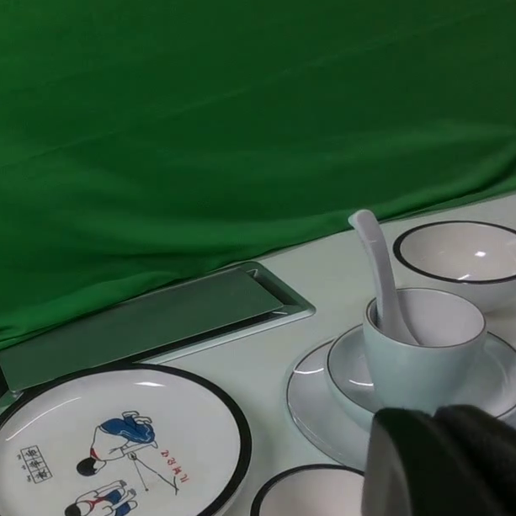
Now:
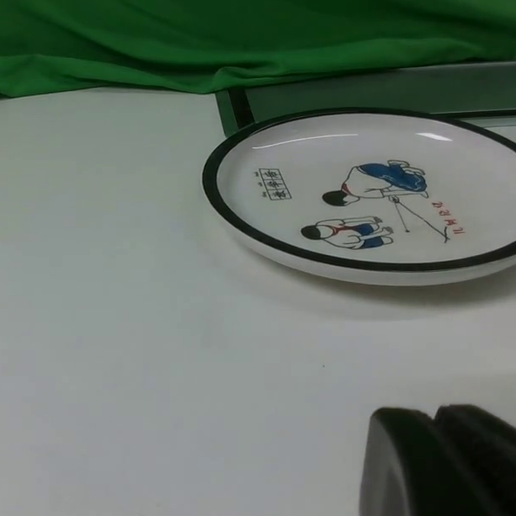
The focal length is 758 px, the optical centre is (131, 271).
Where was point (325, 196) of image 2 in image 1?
[78, 467]
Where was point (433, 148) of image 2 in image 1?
[153, 394]
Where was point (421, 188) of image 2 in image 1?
[150, 438]
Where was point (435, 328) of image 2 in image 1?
out of view
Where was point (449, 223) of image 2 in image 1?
[176, 472]
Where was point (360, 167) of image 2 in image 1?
[102, 426]
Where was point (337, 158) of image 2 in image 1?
[82, 420]
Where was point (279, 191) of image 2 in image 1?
[41, 471]
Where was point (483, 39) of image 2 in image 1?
[176, 264]
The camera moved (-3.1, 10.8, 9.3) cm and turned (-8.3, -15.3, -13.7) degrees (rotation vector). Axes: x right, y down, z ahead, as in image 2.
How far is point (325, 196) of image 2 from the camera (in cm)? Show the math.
Same point in image 1: (78, 467)
Lens distortion: small
Without the rotation = (78, 467) rotated by (8.3, 15.3, 13.7) degrees = (248, 361)
Shift in y = 361 - 196 = 165 px
Pixels from centre = 361 - 271 = 90 px
Depth = (focal length * move down - pixels from centre * move ahead) / shift = (758 * 10.8 - 90 * 9.3) / 165 = (8186.4 - 837) / 165 = 7349.4 / 165 = 44.5 cm
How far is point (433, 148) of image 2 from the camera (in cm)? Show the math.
Same point in image 1: (153, 394)
Lens distortion: small
Without the rotation = (153, 394) rotated by (8.3, 15.3, 13.7) degrees = (341, 313)
Shift in y = 313 - 148 = 165 px
Pixels from centre = 313 - 271 = 42 px
Depth = (focal length * move down - pixels from centre * move ahead) / shift = (758 * 10.8 - 42 * 9.3) / 165 = (8186.4 - 390.6) / 165 = 7795.8 / 165 = 47.2 cm
